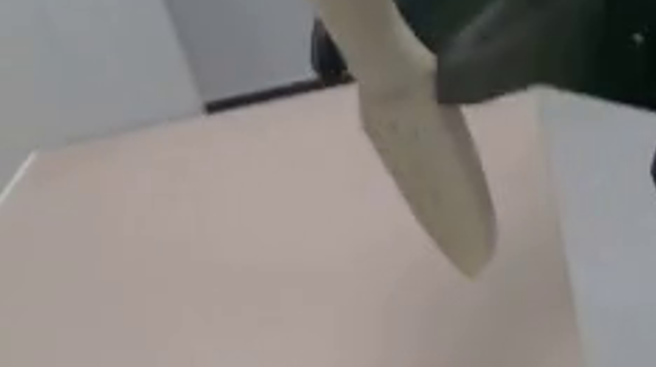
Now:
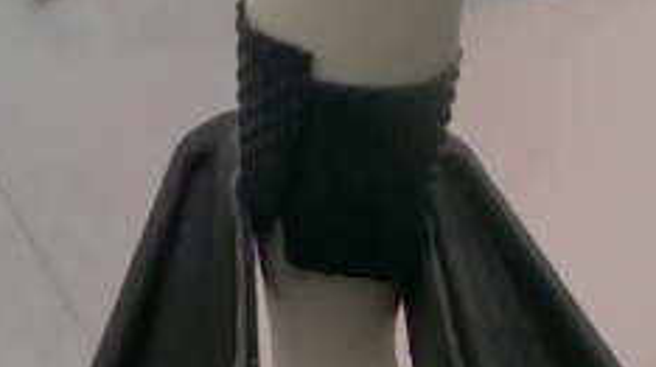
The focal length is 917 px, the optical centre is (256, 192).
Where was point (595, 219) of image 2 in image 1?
[228, 356]
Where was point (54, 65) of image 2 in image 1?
out of view
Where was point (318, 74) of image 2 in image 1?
on the gripper
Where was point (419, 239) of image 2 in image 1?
on the gripper
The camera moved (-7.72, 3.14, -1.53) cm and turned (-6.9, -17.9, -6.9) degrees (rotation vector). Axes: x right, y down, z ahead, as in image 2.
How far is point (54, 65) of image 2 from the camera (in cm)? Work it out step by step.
In image 1: out of view, so can't triangulate
Depth by eye ≈ 71.9 cm
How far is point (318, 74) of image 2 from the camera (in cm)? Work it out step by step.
In image 1: it moves with the camera, so can't triangulate
Depth by eye ≈ 8.2 cm
